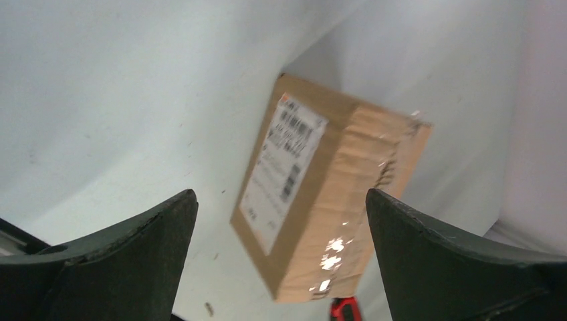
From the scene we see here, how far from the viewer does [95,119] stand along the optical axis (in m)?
0.216

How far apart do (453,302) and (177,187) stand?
24.9 cm

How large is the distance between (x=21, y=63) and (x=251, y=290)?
1.121 feet

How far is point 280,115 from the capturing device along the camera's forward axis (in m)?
0.262

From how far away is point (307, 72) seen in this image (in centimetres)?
29.7

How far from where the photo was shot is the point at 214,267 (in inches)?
13.41

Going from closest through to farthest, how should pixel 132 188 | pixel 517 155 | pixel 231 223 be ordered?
pixel 132 188, pixel 231 223, pixel 517 155

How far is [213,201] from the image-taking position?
302 mm

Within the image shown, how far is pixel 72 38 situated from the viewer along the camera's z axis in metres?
0.191

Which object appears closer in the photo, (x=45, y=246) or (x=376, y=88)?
(x=45, y=246)

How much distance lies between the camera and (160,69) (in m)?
0.225

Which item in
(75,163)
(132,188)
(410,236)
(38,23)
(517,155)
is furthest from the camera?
(517,155)

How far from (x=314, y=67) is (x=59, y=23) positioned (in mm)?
210

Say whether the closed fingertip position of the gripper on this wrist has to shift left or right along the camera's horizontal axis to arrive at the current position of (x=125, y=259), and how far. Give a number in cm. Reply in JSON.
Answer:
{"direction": "left", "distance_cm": 4.4}

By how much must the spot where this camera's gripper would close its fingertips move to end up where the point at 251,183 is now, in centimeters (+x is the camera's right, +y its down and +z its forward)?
(-3.2, 0.5, 14.1)

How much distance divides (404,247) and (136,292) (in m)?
0.090

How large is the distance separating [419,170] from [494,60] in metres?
0.220

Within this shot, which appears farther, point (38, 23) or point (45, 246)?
point (45, 246)

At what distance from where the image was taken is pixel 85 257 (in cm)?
6.7

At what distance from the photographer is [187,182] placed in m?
0.278

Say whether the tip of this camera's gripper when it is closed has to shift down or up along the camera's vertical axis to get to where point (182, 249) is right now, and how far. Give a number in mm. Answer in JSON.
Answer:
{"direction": "down", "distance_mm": 22}

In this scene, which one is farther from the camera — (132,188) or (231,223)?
(231,223)

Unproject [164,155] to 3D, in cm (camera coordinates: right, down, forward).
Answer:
(-10.8, -0.5, 25.5)

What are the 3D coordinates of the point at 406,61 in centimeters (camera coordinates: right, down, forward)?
(15.6, -12.8, 36.7)

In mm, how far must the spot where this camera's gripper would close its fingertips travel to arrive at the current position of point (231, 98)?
147

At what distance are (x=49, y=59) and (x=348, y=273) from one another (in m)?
0.280

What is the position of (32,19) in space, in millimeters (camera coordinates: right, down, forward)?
(-157, -88, 177)
